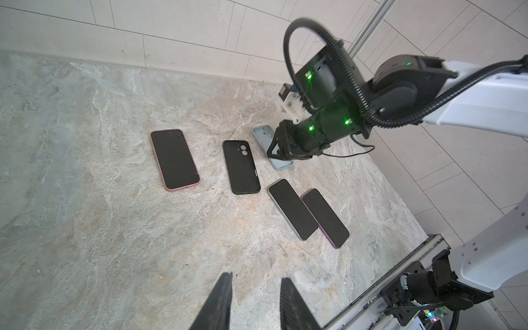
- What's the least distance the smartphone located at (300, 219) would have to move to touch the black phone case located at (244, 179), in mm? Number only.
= 22
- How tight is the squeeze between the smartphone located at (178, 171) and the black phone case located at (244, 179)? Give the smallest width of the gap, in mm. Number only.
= 75
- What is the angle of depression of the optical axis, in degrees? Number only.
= 46
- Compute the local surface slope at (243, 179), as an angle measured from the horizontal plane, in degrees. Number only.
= 0
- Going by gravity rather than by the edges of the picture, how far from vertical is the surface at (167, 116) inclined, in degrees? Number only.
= 90
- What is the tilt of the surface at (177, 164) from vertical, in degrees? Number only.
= 90
